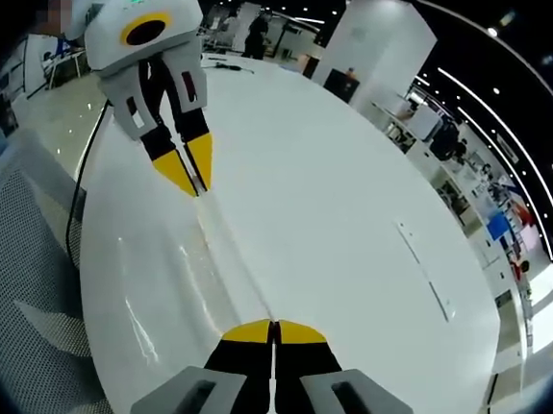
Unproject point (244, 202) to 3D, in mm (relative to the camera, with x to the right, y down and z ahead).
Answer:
(-48, -7, 307)

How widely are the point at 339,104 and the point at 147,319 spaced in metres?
1.271

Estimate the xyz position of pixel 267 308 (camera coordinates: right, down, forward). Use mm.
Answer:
(-10, 115, 209)

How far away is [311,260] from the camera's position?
27.8 centimetres

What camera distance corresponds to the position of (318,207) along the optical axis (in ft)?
1.179

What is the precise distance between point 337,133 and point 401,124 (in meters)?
1.834

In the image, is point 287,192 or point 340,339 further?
point 287,192

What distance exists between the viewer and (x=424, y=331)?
0.249 m

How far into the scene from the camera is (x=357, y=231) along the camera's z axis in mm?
355

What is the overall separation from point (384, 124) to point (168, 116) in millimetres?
2864

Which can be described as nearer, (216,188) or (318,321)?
(318,321)

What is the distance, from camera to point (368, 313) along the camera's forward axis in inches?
9.73

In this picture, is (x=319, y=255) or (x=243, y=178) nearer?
(x=319, y=255)

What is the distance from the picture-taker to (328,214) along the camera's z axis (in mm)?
355

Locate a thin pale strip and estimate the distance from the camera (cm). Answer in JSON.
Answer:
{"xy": [425, 268], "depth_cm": 36.4}

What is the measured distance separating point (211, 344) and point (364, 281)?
0.241 m

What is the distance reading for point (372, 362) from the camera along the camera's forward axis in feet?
0.640

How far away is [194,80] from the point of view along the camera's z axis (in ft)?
0.407
